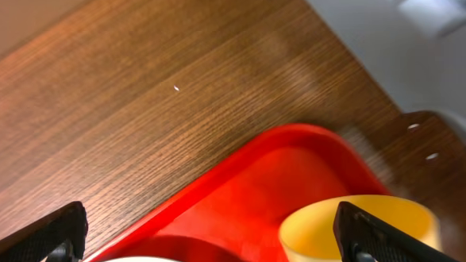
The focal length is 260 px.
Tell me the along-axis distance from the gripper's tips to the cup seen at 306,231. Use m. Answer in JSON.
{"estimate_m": 0.044}
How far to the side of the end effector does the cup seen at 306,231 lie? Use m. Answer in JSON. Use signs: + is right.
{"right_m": 0.060}
